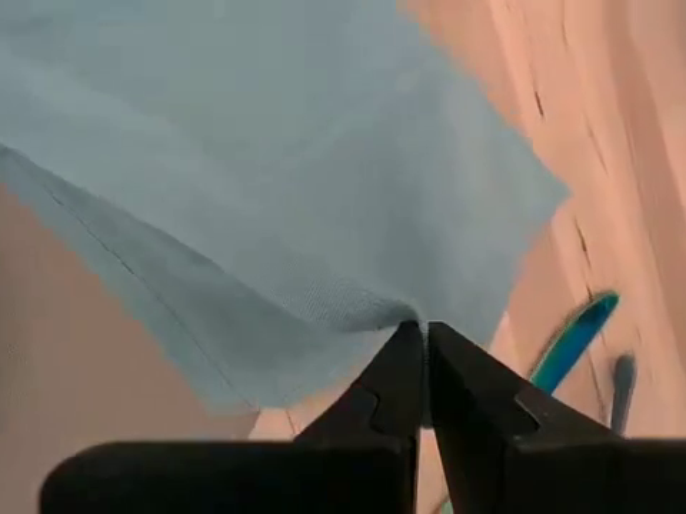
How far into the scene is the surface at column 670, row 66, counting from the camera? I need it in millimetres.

That's 281 mm.

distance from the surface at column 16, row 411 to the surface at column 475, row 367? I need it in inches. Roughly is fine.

approx 11 in

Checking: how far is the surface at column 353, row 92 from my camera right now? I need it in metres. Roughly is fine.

Somewhere near 0.26 m.

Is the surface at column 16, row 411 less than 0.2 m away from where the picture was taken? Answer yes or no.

No

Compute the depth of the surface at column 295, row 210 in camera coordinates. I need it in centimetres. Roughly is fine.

I'd say 24 cm.

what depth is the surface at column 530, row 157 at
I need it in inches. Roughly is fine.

About 11 in.

